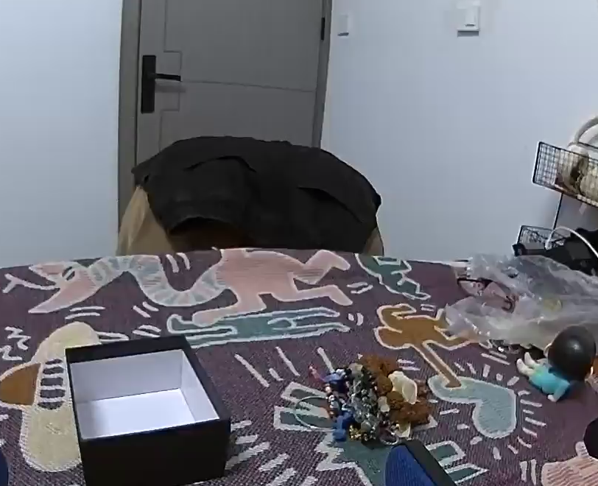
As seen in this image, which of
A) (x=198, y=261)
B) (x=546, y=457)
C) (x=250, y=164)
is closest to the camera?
(x=546, y=457)

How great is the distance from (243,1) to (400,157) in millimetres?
894

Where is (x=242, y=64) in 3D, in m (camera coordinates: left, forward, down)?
(0.200, 1.782, -0.747)

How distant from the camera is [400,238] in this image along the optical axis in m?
1.582

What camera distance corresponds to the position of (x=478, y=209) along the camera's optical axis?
4.125ft

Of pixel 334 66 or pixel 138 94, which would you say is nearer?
pixel 138 94

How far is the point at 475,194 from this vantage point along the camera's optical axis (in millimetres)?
1264

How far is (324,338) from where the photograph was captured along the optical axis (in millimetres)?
527

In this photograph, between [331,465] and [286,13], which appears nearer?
[331,465]

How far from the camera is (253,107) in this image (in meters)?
1.867

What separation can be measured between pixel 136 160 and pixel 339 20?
1060 mm

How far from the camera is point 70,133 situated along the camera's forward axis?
5.113 feet

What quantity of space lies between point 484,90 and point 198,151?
0.853 meters

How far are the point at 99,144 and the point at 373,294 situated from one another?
138.4cm

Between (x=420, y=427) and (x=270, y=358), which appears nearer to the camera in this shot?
(x=420, y=427)

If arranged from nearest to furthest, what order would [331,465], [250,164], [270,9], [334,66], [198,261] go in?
[331,465], [198,261], [250,164], [270,9], [334,66]

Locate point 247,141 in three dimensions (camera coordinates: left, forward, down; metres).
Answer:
(0.103, 0.938, -0.214)

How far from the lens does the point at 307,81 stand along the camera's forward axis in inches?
76.38

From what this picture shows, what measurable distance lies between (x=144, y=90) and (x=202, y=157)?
0.976 metres

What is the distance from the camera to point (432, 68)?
137.1cm

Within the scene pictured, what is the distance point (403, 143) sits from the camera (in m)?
1.538

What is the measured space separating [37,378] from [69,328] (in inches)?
3.86

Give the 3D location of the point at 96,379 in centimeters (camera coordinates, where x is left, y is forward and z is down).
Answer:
(16.9, 34.3, 11.4)
